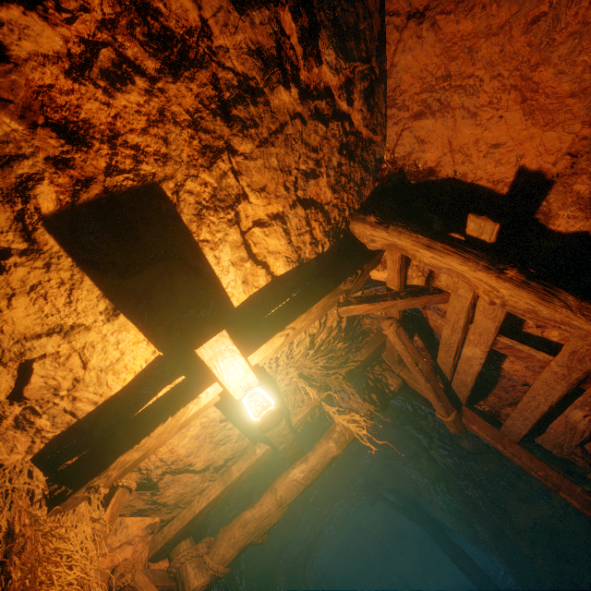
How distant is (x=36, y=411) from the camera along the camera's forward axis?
2166mm

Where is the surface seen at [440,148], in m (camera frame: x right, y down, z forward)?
(1.39, -1.41, 2.82)

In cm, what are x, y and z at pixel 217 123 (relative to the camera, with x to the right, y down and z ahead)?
(-51, -112, 191)

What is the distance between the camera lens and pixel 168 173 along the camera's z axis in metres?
1.88

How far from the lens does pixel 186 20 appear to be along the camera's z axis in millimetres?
1556

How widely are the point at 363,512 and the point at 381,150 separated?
1523cm

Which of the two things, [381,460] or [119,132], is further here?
[381,460]

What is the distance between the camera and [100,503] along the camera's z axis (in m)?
2.53

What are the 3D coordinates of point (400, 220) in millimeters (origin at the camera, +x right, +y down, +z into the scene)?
(1046, -751, 2949)

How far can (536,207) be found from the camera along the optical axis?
235 centimetres

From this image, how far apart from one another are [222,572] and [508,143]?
18.2ft

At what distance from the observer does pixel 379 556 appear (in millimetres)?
13500

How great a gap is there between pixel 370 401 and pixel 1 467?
4.19m

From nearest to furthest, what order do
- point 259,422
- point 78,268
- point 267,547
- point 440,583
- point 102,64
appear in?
point 102,64 < point 78,268 < point 259,422 < point 267,547 < point 440,583

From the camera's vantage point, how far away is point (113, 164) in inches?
66.2

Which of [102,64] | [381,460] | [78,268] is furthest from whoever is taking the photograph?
[381,460]

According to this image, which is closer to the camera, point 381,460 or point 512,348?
point 512,348

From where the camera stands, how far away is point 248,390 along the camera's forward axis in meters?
2.65

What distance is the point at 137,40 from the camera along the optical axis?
1.47 m

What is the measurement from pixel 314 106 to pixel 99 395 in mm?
2959

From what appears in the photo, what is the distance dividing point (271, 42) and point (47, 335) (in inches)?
96.0

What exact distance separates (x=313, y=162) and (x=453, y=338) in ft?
8.34
